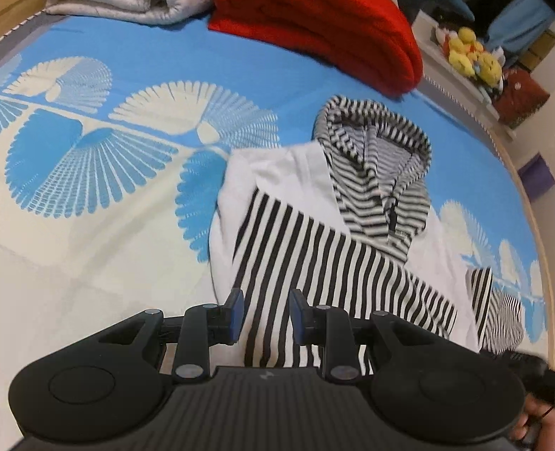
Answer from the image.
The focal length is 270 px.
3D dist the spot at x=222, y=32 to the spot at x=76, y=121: 42.3 centimeters
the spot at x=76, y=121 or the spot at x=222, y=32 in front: The spot at x=76, y=121
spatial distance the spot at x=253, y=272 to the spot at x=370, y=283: 15.5 centimeters
